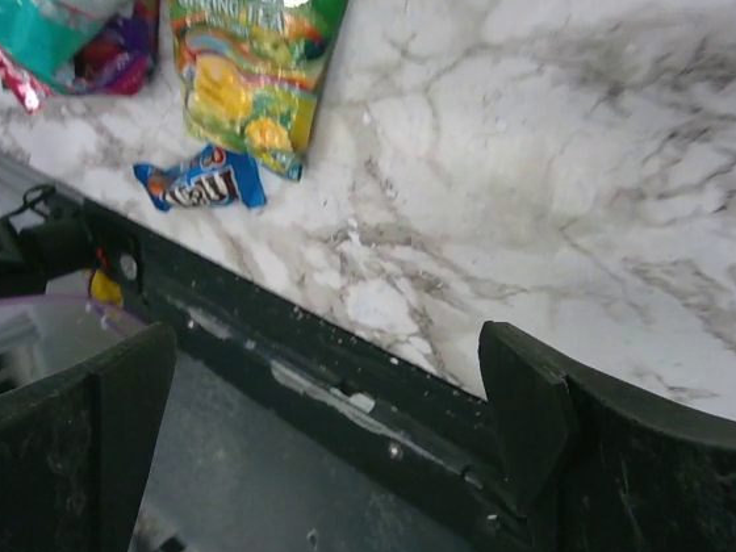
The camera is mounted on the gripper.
For this image, determine the depth of the surface at <128, 352>. Report lengths in inches. Reply in plain English. -> The depth is 4.5 in.
For this image, determine the depth of the surface at <531, 480>. Report lengths in inches. Reply in plain English. -> The depth is 4.5 in.
For this image, determine the depth of the surface at <250, 270>. Report lengths in inches. Reply in plain English. -> The depth is 16.6 in.
